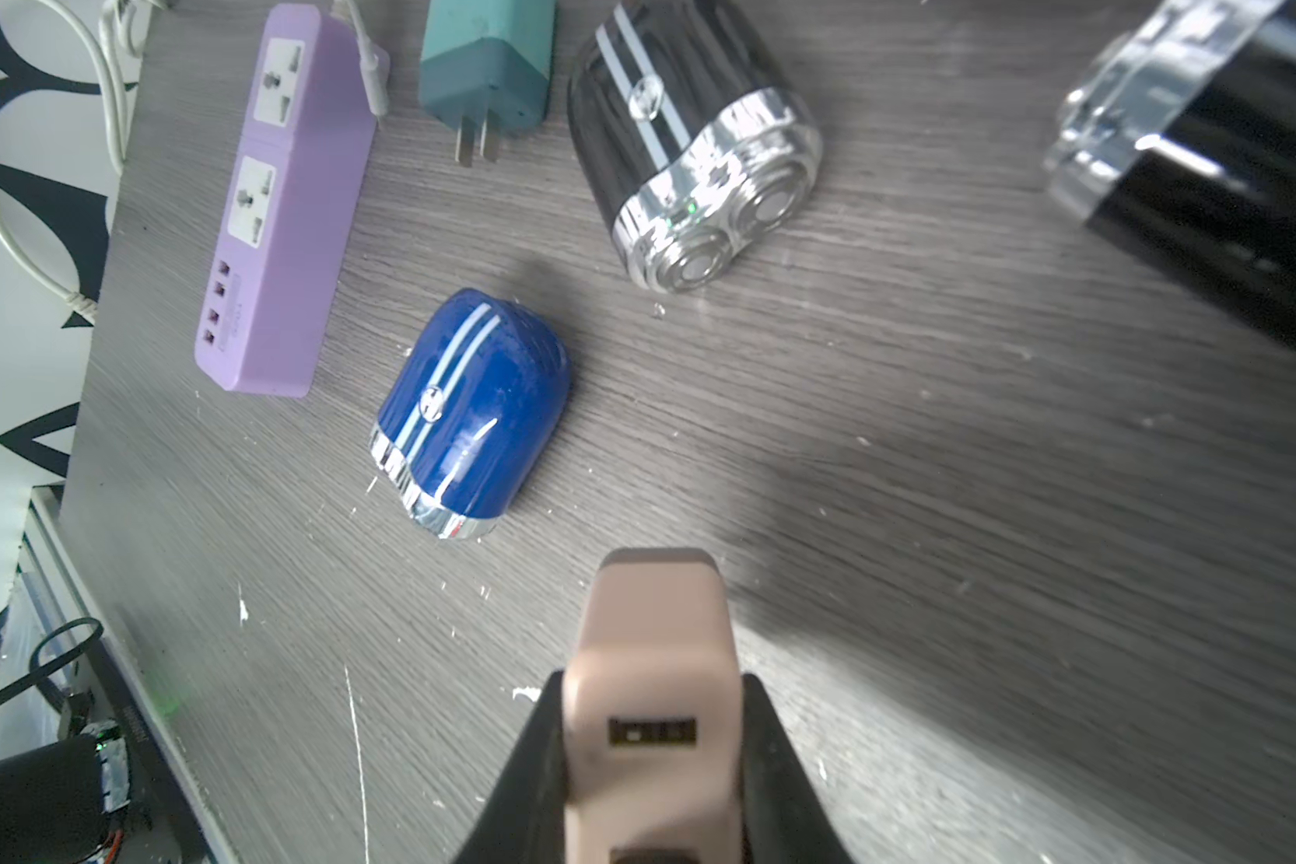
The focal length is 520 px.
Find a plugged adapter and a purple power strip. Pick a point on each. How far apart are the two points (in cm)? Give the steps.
Plugged adapter: pixel (492, 10), depth ≈ 16.5 cm
Purple power strip: pixel (310, 123), depth ≈ 21.9 cm
Offset across the image ≈ 9.5 cm
Depth offset = 21.9 - 16.5 = 5.4 cm
Distance = √(offset across the image² + depth offset²) = √(9.5² + 5.4²) = 10.9 cm
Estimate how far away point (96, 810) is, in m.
0.297
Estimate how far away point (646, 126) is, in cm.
12.3
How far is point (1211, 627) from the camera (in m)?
0.096
